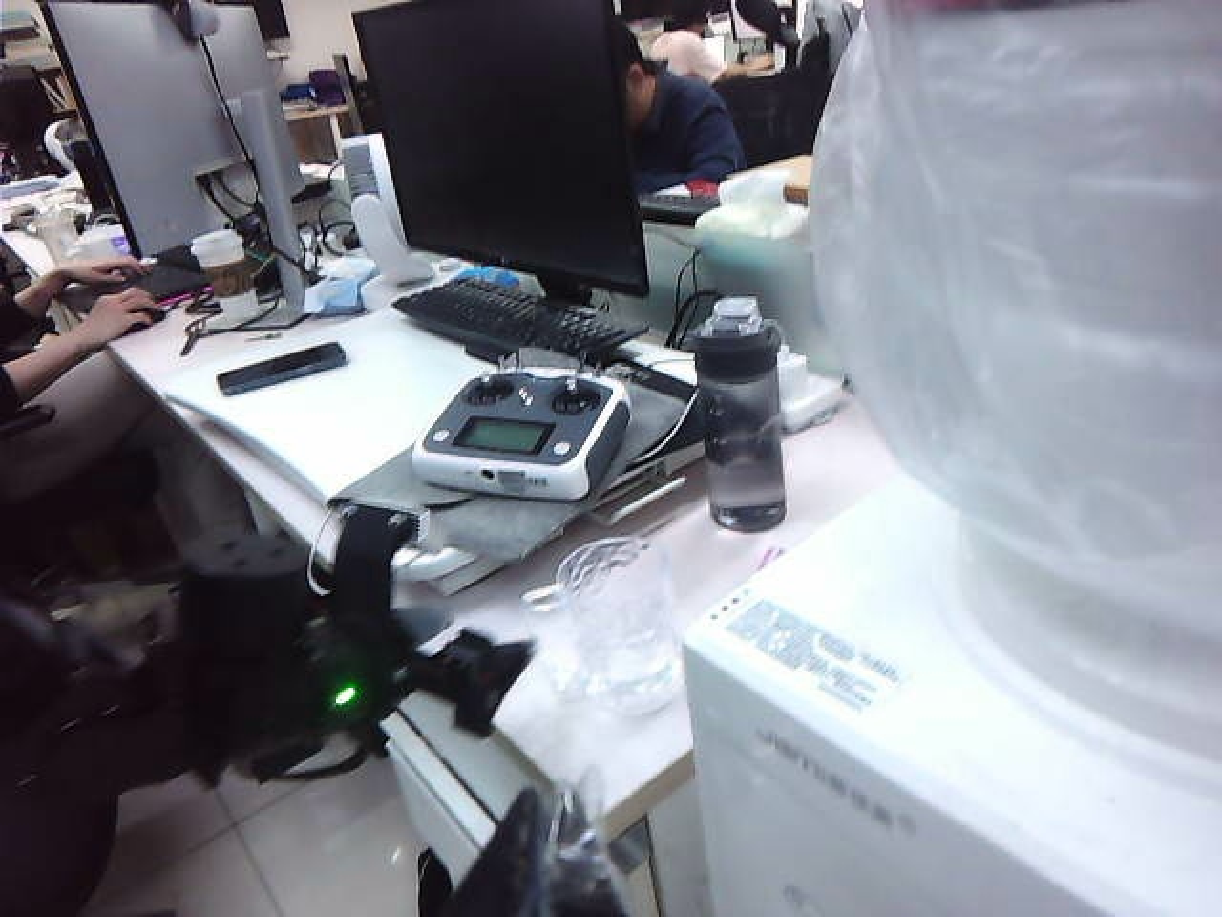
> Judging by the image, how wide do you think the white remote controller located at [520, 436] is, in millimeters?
168 mm wide.
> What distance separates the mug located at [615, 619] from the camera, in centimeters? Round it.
Maybe 68 cm.
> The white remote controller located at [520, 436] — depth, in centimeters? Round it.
Roughly 76 cm.
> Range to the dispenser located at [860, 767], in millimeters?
Around 287 mm.
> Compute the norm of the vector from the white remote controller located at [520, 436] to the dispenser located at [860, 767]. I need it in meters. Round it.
0.51 m or so.
